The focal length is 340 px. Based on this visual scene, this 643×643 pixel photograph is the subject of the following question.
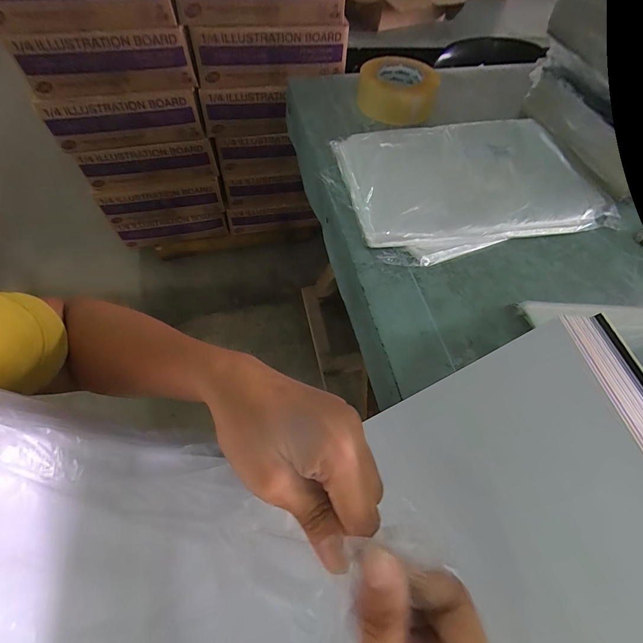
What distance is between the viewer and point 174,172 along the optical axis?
3.828 feet

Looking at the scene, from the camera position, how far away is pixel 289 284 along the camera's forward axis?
1387mm

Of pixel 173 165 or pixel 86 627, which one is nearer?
pixel 86 627

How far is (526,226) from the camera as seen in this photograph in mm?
459

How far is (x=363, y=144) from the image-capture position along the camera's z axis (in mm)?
530

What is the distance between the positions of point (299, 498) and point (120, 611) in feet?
0.396

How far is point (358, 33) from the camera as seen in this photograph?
1203 mm

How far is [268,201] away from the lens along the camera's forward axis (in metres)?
1.354

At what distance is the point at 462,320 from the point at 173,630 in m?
0.365

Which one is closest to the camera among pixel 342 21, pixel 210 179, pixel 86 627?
pixel 86 627

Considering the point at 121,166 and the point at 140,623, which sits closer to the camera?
the point at 140,623

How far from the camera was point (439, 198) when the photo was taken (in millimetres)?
455

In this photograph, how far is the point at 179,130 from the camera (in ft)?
3.564

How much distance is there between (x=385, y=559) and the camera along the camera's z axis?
148 mm

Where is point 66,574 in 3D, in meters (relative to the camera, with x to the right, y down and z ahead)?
(-0.122, 0.121, 0.163)

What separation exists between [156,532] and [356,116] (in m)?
0.659

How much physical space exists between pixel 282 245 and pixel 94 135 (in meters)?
0.769

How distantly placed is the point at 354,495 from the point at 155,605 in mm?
151

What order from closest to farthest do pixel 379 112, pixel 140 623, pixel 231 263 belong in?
pixel 140 623
pixel 379 112
pixel 231 263

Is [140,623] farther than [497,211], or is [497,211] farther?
[497,211]

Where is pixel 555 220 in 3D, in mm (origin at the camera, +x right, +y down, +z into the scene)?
(325, -140, 471)

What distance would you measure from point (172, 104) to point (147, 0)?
9.22 inches

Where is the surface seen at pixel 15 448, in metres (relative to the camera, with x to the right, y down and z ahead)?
(-0.143, 0.059, 0.159)
